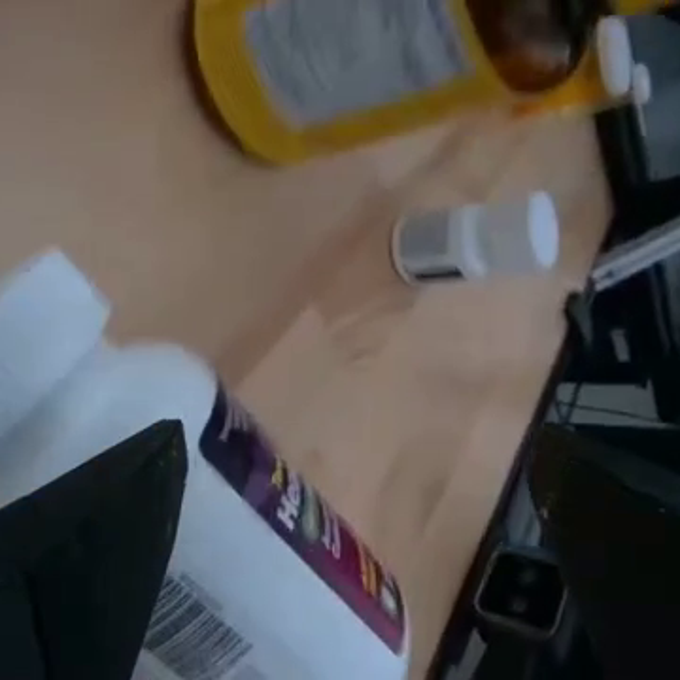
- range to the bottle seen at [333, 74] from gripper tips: 11.7 cm
